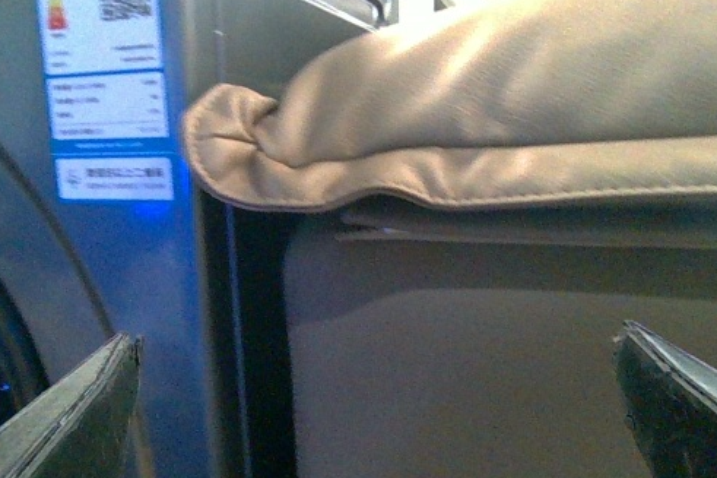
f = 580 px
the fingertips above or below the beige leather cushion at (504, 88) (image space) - below
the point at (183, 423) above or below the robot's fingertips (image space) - below
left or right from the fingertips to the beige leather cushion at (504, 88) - right
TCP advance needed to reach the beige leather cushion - 15.2 cm
